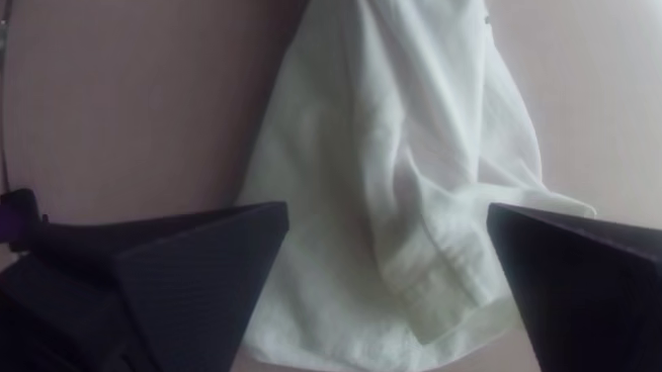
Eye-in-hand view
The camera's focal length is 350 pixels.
Q: In this image, is pixel (242, 188) over 10 centimeters away from the camera?
A. Yes
B. No
A: A
Q: In this image, which is closer: pixel (263, 74) or pixel (606, 368)?
A. pixel (606, 368)
B. pixel (263, 74)
A: A
Q: Can you tell how far pixel (510, 129) is from the camera?
A. 7.0 centimeters
B. 13.8 centimeters
C. 19.4 centimeters
D. 9.8 centimeters
A: C
Q: Which one is less deep in the scene, pixel (629, 121) or pixel (502, 107)?
A. pixel (502, 107)
B. pixel (629, 121)
A: A
Q: Work out how far pixel (479, 357) is from pixel (606, 368).
A. 21.0 centimeters
B. 91.6 centimeters
C. 43.8 centimeters
D. 10.0 centimeters
A: A
